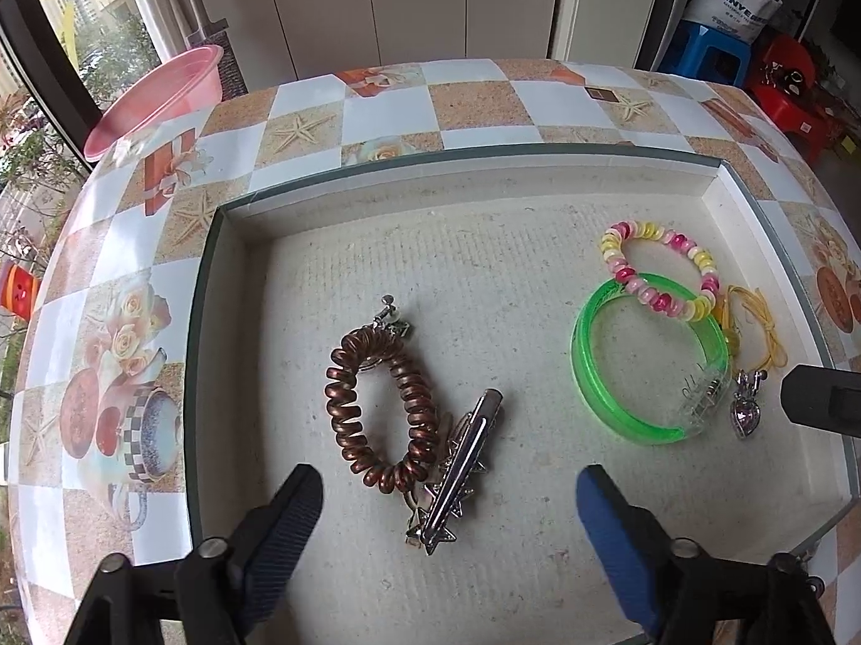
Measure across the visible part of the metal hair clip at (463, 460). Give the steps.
Physical size ≈ 6.6 cm
Edges: (425, 549), (494, 389)
Apparent size = √((494 - 425)² + (549 - 389)²) = 174 px
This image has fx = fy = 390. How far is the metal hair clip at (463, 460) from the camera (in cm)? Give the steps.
Depth = focal length · physical size / apparent size = 390 · 6.6 / 174 = 14.8 cm
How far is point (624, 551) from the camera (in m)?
0.069
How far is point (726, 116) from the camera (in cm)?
24.1
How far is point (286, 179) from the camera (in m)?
0.204
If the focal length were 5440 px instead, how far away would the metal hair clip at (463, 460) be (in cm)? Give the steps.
Depth = focal length · physical size / apparent size = 5440 · 6.6 / 174 = 206.3 cm
